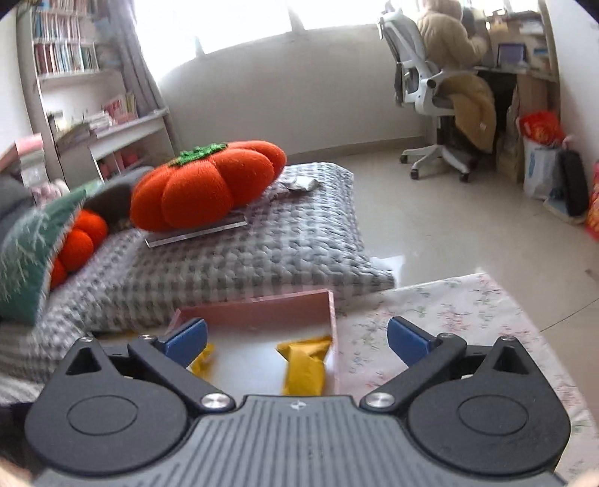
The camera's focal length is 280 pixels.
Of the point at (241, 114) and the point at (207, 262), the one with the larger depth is the point at (241, 114).
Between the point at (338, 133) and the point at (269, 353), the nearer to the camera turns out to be the point at (269, 353).
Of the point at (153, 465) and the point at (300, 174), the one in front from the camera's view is the point at (153, 465).
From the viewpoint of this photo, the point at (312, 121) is 78.0 inches away.
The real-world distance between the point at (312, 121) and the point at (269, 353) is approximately 78.7 inches.
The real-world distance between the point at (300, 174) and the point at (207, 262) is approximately 14.9 inches.
